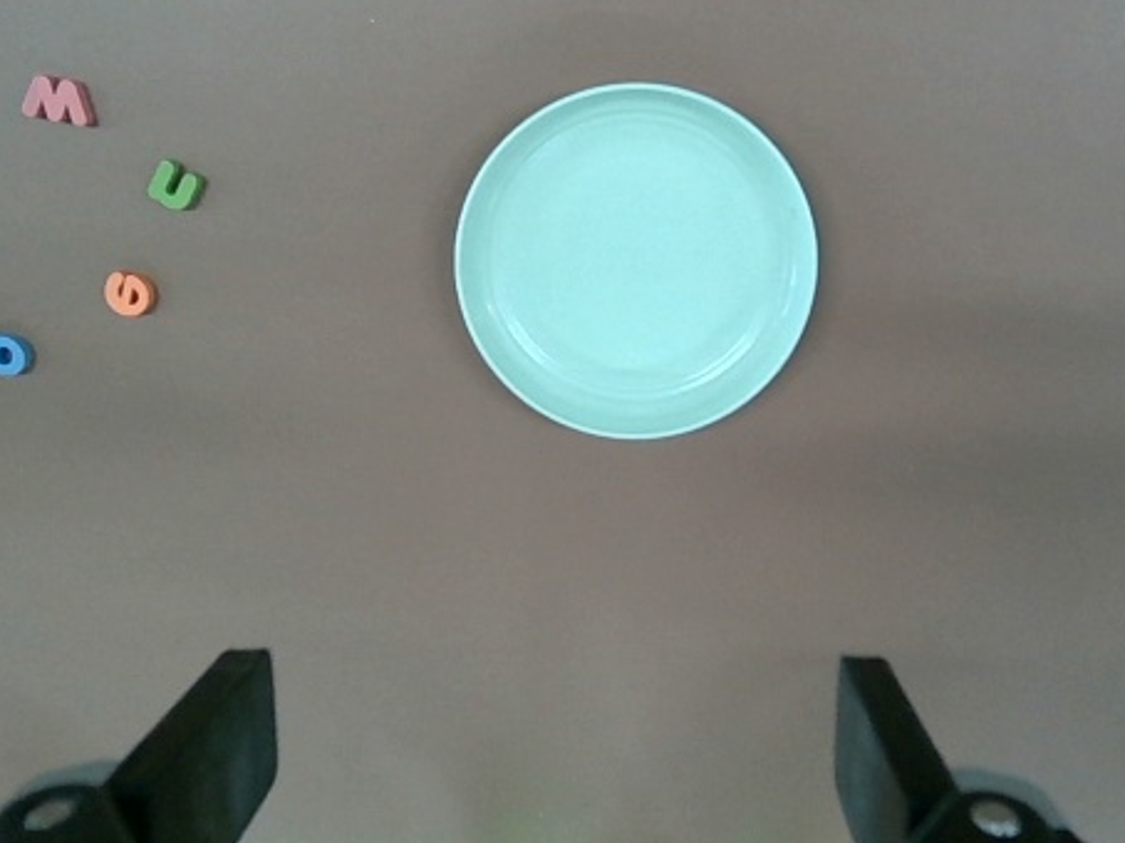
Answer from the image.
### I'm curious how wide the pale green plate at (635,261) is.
20.0 cm.

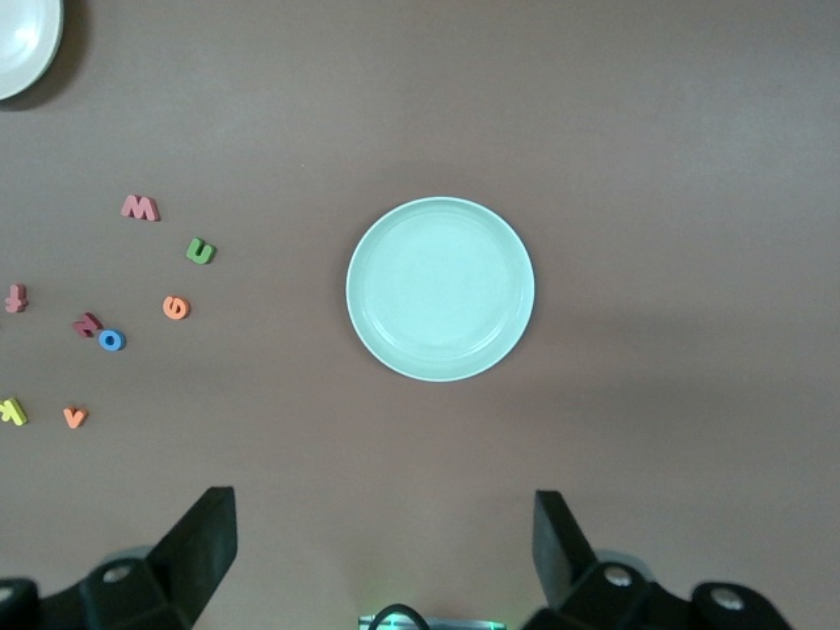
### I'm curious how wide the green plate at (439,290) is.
19.9 cm.

